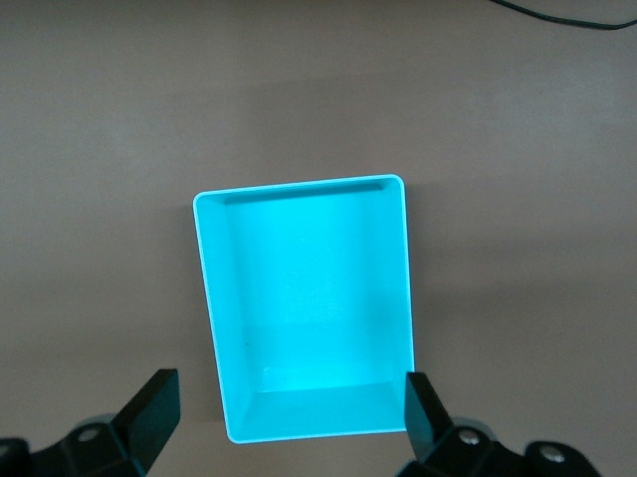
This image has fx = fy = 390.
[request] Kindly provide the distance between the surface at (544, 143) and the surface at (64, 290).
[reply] approx 27.0 inches
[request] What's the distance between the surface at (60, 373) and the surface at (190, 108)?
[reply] My estimate is 16.8 inches.
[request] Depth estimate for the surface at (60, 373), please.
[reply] Around 21.9 inches.
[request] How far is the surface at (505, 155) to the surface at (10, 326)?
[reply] The distance is about 28.7 inches.
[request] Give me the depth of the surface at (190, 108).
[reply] That's 19.7 inches.
